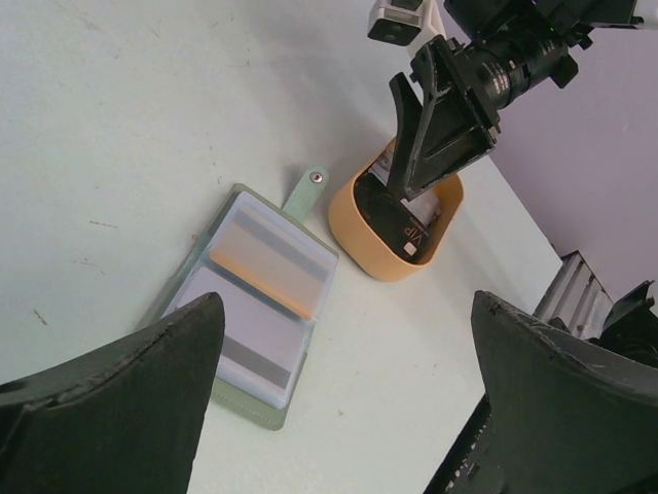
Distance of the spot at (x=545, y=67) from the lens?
0.374 m
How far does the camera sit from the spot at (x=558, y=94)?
0.647 m
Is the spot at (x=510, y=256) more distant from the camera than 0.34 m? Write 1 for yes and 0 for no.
1
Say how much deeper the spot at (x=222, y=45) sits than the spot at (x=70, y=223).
0.158 m
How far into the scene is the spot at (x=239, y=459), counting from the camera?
0.262 m
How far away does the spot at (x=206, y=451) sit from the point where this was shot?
0.253 m
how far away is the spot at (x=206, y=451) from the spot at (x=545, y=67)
0.395 m
